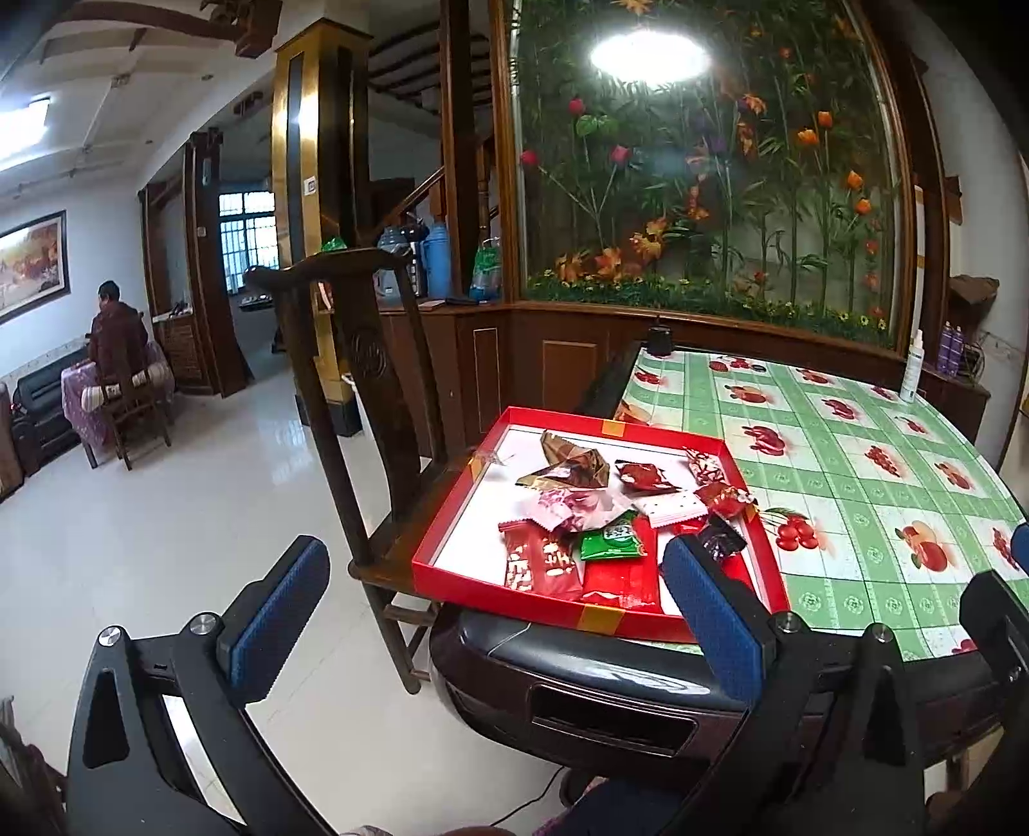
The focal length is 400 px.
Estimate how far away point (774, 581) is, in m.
0.219
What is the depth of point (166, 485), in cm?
168.2
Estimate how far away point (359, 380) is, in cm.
65.3
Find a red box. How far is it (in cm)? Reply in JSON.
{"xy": [458, 541], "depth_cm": 29.3}
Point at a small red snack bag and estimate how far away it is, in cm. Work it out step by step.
Position in the image: (541, 564)
Edges: (506, 564), (572, 557)
Size in pixels = √((572 - 506)² + (564 - 557)²) = 66 px
Actual size ≈ 4.4 cm
Distance = focal length · actual size / size in pixels = 400 · 4.4 / 66 = 26.7 cm
